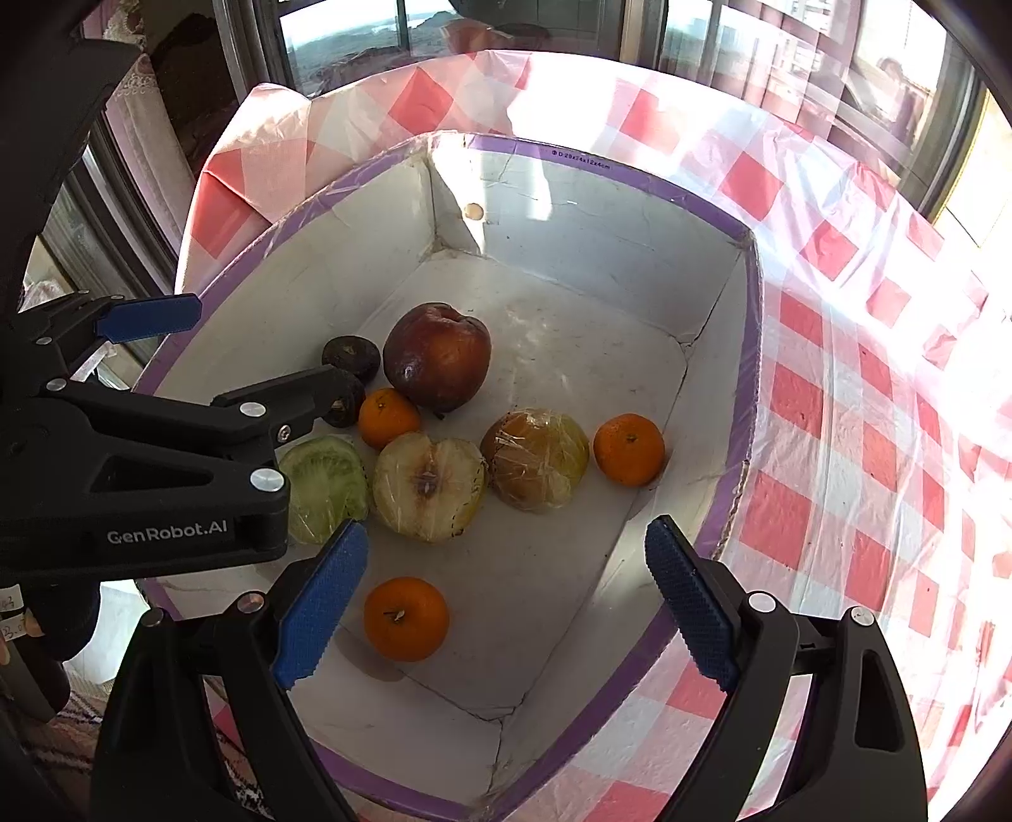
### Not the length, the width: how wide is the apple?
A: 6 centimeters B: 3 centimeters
A

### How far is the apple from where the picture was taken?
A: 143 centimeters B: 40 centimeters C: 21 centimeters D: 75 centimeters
C

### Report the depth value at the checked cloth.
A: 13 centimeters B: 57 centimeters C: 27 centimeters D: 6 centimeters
C

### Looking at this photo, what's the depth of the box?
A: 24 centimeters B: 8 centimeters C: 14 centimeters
C

